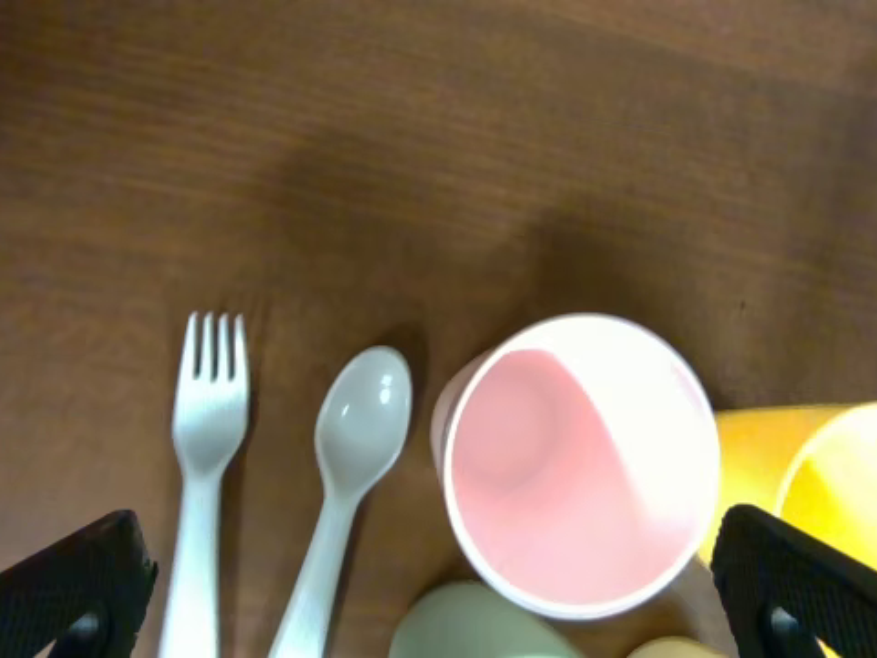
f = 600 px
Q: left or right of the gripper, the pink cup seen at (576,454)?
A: right
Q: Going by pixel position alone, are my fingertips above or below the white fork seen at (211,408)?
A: below
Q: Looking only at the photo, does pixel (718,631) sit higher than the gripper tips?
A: no
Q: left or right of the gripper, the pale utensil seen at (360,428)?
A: left
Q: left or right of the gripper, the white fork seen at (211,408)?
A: left
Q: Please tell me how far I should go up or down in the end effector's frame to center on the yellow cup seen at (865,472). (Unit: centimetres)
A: down 6.0 centimetres
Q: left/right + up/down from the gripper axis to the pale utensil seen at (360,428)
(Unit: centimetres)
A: left 3.0 centimetres, then down 6.0 centimetres
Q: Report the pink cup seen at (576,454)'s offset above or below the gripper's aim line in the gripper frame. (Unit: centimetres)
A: down 6.2 centimetres
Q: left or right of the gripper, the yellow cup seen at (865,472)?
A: right
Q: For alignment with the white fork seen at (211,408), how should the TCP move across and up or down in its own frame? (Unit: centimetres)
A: left 8.3 centimetres, then down 4.9 centimetres
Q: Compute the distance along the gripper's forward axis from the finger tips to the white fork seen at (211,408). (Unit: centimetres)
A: ~11.1 centimetres
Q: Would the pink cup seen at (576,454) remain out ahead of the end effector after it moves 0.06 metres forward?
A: yes
